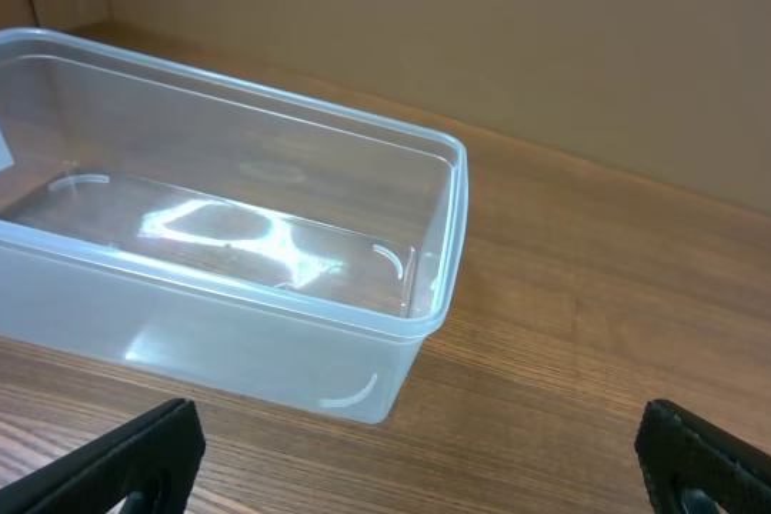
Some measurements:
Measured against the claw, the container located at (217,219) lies left.
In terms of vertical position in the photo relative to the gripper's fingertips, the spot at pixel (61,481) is further down.
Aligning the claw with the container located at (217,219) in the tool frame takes 15.7 centimeters to the left and 5.6 centimeters down.
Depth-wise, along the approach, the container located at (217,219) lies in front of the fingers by 25.8 centimeters.
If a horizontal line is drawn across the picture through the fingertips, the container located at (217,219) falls above it.
